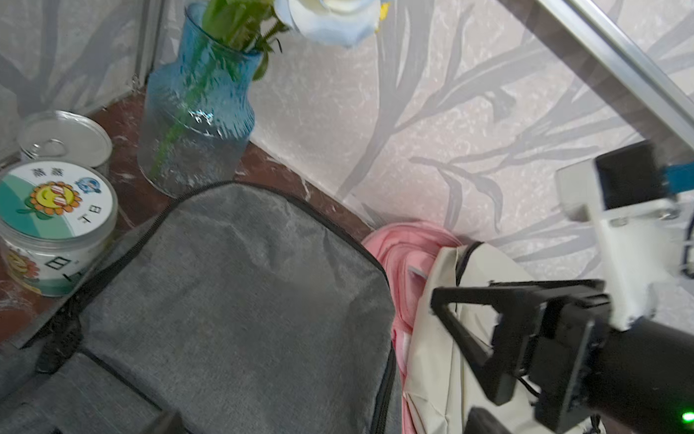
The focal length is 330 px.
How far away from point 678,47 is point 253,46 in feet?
1.649

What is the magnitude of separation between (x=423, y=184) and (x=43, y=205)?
516 millimetres

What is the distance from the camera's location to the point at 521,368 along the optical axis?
0.610 ft

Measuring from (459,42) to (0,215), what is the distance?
523 millimetres

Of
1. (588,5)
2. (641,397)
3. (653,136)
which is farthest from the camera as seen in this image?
(653,136)

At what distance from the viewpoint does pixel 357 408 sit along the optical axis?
0.921ft

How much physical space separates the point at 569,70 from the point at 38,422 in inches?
25.45

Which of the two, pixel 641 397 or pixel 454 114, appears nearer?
pixel 641 397

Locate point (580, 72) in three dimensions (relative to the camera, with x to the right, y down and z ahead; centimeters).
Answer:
(30.3, -17.5, 47.2)

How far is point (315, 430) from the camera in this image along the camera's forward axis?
0.907ft

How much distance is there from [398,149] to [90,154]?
1.403 feet

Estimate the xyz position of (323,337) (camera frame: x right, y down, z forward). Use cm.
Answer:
(-2.4, 10.9, 31.3)

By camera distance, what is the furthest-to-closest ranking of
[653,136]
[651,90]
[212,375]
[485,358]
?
[653,136], [651,90], [212,375], [485,358]

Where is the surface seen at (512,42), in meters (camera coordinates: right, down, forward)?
(0.213, -0.211, 0.465)

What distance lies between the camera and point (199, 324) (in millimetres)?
276

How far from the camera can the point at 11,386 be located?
0.210 meters

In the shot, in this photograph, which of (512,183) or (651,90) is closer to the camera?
(651,90)

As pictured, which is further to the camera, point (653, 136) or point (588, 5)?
point (653, 136)

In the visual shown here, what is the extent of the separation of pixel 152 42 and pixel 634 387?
66.0cm

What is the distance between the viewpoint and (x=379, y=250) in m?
0.510

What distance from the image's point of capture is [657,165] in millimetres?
182

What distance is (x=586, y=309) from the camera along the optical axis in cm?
17.1

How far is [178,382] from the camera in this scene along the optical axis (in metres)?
0.256
